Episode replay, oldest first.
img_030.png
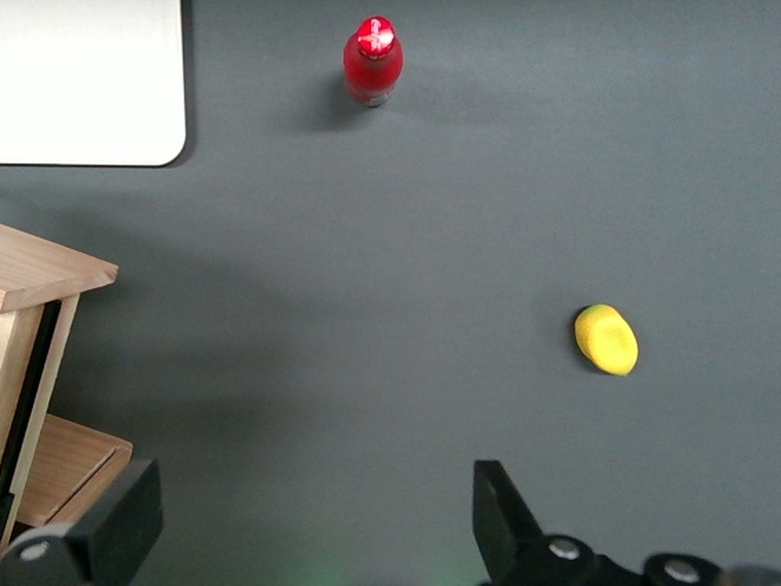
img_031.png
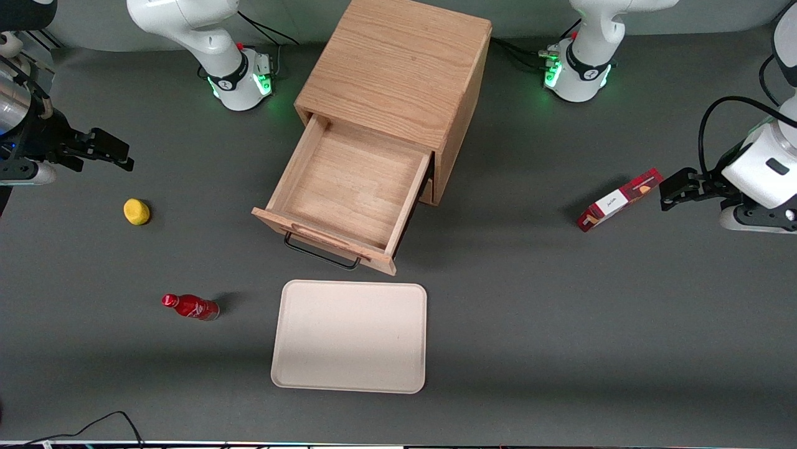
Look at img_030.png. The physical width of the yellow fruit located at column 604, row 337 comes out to 0.079 metres.
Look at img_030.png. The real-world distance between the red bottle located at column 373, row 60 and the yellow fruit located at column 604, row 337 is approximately 0.386 metres.
